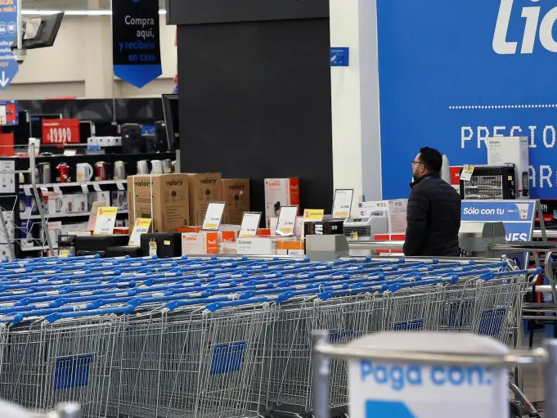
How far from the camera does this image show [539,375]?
34.1 feet

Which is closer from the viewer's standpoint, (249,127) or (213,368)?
(213,368)

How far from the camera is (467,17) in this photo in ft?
43.3

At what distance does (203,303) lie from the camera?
258 inches

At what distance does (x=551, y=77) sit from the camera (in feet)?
42.1

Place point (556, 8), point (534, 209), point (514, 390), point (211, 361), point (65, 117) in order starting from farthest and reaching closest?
point (65, 117) → point (556, 8) → point (534, 209) → point (514, 390) → point (211, 361)

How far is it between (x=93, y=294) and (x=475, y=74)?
702 centimetres

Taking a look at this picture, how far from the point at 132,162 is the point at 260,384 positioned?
11.3 meters

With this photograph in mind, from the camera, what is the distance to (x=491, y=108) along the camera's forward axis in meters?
13.1

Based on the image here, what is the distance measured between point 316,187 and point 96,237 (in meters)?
2.25

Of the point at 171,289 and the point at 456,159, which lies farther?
the point at 456,159

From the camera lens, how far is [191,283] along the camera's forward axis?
7.60m

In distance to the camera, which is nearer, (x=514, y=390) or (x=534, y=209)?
(x=514, y=390)

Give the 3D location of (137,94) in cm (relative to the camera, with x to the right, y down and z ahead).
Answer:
(-348, -283, 3387)

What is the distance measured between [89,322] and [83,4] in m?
25.5

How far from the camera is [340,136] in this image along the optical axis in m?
13.4

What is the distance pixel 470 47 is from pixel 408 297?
628cm

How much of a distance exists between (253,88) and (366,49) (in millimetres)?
1387

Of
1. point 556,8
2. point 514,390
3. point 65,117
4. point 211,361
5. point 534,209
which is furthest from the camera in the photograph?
point 65,117

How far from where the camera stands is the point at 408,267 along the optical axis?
8.41 m

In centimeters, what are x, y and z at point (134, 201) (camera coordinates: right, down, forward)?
(-140, -7, 1336)

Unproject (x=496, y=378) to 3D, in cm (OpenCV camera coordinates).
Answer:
(46, 36, 293)

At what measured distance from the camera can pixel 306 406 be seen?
7.04 metres
